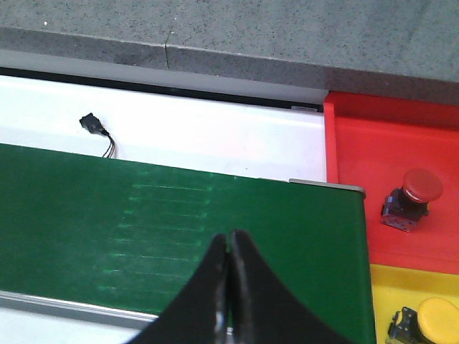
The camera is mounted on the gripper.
How much left-right adjustment before the fingers are lined up with the red button at (410, 198)?

18.4 centimeters to the right

Which of the yellow button at (430, 322) and the yellow tray at (401, 287) sits nearer to my fingertips?

The yellow button

Tool tip moves 34 centimeters along its heading. Still short of the red button at (410, 198) afterwards? (Y/N)

N

How far apart sideways are the gripper tips and the green belt at (143, 222), and in what direction?

8.2 centimeters to the left

Before grasping the red tray at (387, 150), should you move the gripper right? (Y/N)

Y

tcp to the green belt at (143, 222) along the approach axis, how far

Around 19.8 centimeters

